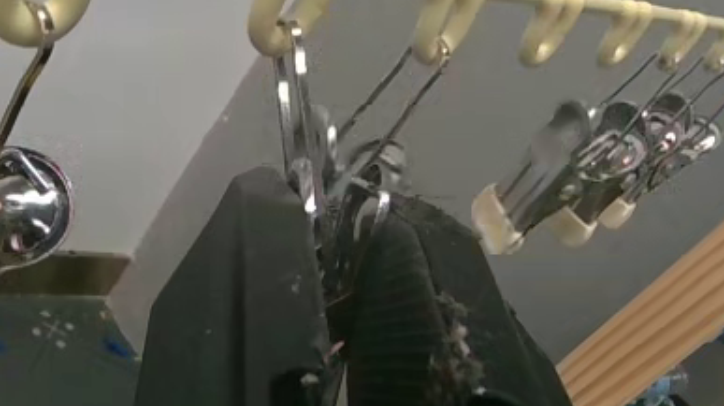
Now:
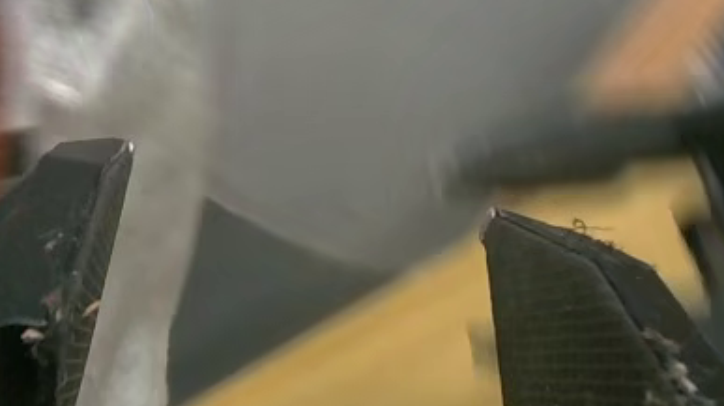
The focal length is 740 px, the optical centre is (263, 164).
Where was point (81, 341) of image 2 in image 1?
on the gripper
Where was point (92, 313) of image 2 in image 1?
on the gripper
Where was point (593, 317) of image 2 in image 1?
on the gripper
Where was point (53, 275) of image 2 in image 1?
on the gripper
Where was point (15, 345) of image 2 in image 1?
on the gripper
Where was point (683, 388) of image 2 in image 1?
on the gripper
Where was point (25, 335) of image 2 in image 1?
on the gripper
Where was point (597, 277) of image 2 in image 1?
on the gripper
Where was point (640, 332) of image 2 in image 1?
on the gripper
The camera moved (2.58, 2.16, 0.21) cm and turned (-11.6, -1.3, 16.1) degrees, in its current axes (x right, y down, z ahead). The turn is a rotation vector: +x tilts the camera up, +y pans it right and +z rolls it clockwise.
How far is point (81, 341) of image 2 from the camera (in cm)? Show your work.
Same point in image 1: it moves with the camera, so can't triangulate
Estimated depth ≈ 7.3 cm
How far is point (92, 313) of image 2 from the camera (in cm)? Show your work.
Same point in image 1: it moves with the camera, so can't triangulate
Estimated depth ≈ 7.8 cm
